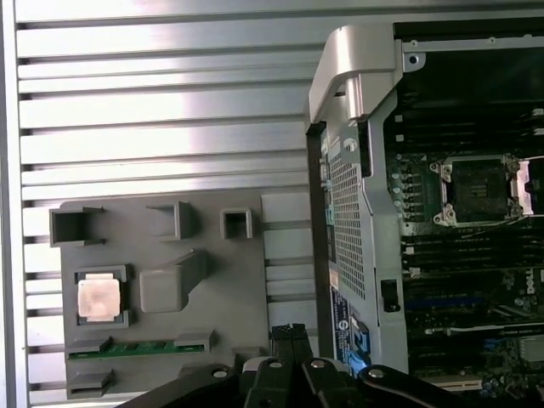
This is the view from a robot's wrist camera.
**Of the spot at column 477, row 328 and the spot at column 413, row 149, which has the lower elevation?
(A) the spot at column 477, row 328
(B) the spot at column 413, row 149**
(B) the spot at column 413, row 149

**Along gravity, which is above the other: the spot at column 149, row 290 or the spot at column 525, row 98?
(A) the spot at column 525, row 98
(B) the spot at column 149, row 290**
(B) the spot at column 149, row 290

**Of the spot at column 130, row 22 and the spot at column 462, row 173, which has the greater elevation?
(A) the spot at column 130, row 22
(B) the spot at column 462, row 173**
(B) the spot at column 462, row 173

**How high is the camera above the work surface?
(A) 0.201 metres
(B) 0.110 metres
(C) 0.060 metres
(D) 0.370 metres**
(D) 0.370 metres

